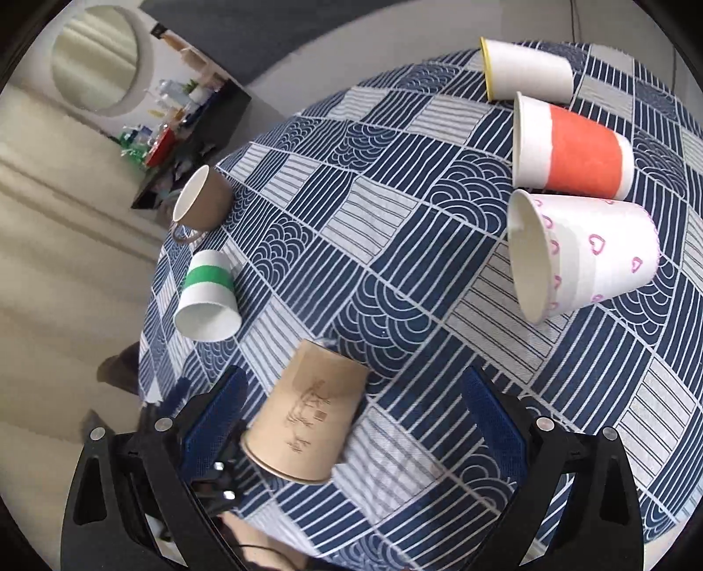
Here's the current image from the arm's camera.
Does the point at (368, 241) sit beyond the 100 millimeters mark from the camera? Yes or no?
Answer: Yes.
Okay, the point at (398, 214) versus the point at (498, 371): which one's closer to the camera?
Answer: point at (498, 371)
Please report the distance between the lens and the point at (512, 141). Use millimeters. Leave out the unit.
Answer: 183
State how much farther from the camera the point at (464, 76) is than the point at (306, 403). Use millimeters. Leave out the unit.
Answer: 81
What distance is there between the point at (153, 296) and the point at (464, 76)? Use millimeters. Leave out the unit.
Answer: 669
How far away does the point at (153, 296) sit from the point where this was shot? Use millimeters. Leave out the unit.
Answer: 467
